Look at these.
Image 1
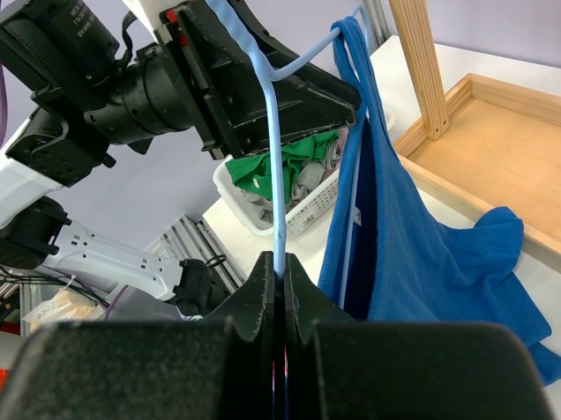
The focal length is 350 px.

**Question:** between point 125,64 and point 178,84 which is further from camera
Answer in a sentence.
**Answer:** For point 125,64 versus point 178,84, the deeper object is point 125,64.

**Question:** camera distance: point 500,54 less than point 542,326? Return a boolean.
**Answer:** false

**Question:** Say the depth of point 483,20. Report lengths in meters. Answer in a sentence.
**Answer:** Measured from the camera, point 483,20 is 0.691 metres away.

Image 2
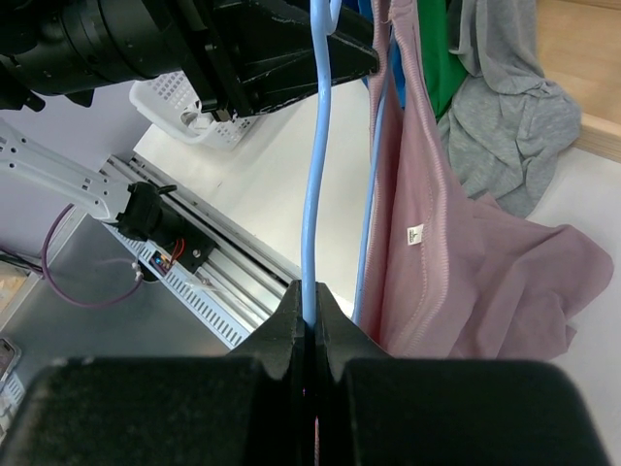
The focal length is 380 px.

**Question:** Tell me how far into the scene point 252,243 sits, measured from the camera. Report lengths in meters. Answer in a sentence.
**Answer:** The image puts point 252,243 at a depth of 0.656 metres.

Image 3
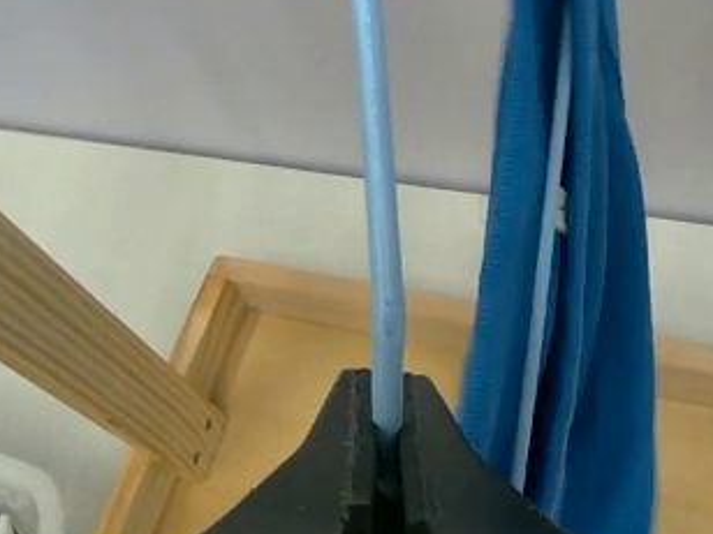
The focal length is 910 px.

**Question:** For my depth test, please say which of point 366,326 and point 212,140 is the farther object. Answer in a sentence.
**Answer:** Of point 366,326 and point 212,140, the one sitting further away is point 212,140.

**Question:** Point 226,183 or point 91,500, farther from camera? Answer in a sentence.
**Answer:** Of the two, point 226,183 and point 91,500, the farther is point 226,183.

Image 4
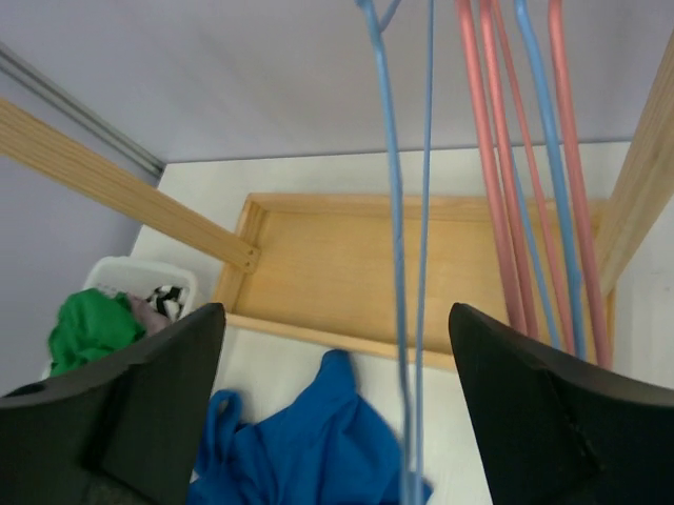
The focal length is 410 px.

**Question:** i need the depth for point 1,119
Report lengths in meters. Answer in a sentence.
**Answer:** The depth at point 1,119 is 0.377 metres.

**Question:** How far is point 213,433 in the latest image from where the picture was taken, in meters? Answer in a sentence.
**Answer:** Measured from the camera, point 213,433 in the latest image is 0.609 metres away.

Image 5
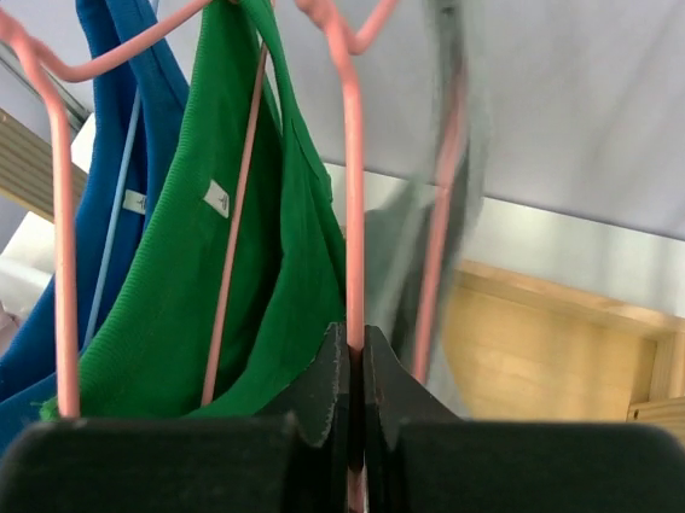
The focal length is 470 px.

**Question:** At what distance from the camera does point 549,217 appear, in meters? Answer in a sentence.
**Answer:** Point 549,217 has a depth from the camera of 0.595 metres.

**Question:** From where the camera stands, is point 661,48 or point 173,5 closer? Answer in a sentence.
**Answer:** The nearer to the camera, of point 661,48 and point 173,5, is point 661,48.

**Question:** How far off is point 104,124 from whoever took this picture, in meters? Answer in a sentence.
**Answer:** Seen from the camera, point 104,124 lies at a depth of 0.262 metres.

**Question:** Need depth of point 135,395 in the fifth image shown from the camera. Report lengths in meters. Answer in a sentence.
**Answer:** Measured from the camera, point 135,395 in the fifth image shown is 0.156 metres away.

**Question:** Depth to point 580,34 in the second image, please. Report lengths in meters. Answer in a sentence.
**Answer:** Point 580,34 in the second image sits 0.553 metres from the camera.

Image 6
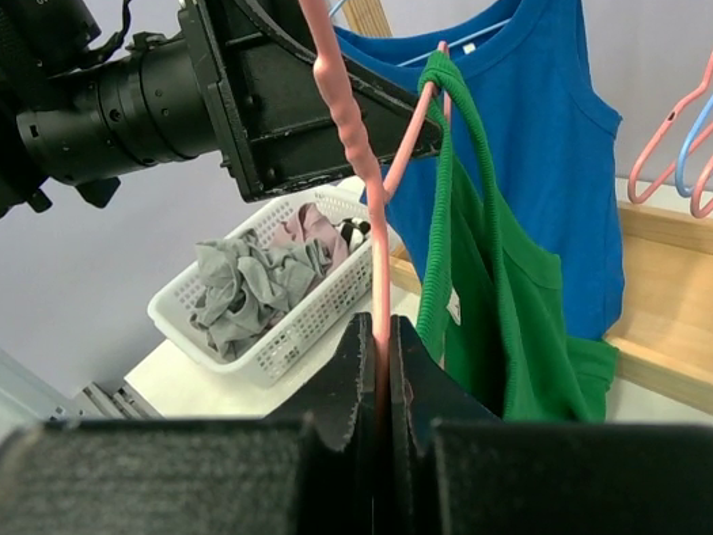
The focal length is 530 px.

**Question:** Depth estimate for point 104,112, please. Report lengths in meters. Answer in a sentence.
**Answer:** Looking through the camera, point 104,112 is about 0.259 metres away.

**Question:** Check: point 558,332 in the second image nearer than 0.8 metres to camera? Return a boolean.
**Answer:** true

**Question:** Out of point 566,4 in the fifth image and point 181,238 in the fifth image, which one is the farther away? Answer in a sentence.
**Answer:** Between point 566,4 in the fifth image and point 181,238 in the fifth image, the more distant from the lens is point 566,4 in the fifth image.

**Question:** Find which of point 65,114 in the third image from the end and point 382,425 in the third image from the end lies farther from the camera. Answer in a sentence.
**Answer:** Of point 65,114 in the third image from the end and point 382,425 in the third image from the end, the more distant from the viewpoint is point 65,114 in the third image from the end.

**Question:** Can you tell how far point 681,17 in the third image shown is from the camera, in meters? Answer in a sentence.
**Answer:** The camera sees point 681,17 in the third image shown at a depth of 0.459 metres.

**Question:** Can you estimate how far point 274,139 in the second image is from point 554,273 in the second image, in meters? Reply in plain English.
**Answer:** Straight-line distance, point 554,273 in the second image to point 274,139 in the second image: 0.502 metres.

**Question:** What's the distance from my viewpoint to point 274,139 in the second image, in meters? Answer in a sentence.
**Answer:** The camera sees point 274,139 in the second image at a depth of 0.712 metres.

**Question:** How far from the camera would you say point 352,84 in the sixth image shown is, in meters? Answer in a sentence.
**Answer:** Looking through the camera, point 352,84 in the sixth image shown is about 0.221 metres away.

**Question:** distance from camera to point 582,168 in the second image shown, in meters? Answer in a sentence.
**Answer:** The camera sees point 582,168 in the second image shown at a depth of 0.498 metres.

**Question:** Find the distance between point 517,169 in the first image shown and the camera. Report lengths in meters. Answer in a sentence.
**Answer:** The depth of point 517,169 in the first image shown is 0.569 metres.

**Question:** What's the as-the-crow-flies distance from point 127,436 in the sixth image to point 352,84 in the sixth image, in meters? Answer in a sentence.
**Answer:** Point 127,436 in the sixth image and point 352,84 in the sixth image sit about 0.206 metres from each other.

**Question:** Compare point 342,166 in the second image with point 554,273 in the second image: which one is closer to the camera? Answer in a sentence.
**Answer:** Of point 342,166 in the second image and point 554,273 in the second image, the shallower in depth is point 554,273 in the second image.

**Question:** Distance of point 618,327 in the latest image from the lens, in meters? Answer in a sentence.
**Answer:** Point 618,327 in the latest image has a depth from the camera of 0.629 metres.

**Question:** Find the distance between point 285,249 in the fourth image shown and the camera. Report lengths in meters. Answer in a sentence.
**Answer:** The image puts point 285,249 in the fourth image shown at a depth of 0.727 metres.

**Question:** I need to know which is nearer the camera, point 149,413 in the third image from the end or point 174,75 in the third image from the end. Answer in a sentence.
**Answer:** Comparing how far point 149,413 in the third image from the end and point 174,75 in the third image from the end are from the camera, the nearer is point 149,413 in the third image from the end.

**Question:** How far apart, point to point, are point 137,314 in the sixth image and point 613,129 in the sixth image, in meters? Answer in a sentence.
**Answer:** Measured point to point, point 137,314 in the sixth image and point 613,129 in the sixth image are 0.797 metres apart.

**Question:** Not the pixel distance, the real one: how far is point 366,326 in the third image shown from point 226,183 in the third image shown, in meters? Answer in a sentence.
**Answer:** The direct distance between point 366,326 in the third image shown and point 226,183 in the third image shown works out to 0.185 metres.

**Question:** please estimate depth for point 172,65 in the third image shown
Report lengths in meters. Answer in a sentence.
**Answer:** The depth at point 172,65 in the third image shown is 0.632 metres.

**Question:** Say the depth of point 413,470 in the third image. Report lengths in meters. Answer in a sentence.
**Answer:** Relative to the camera, point 413,470 in the third image sits at a depth of 0.101 metres.

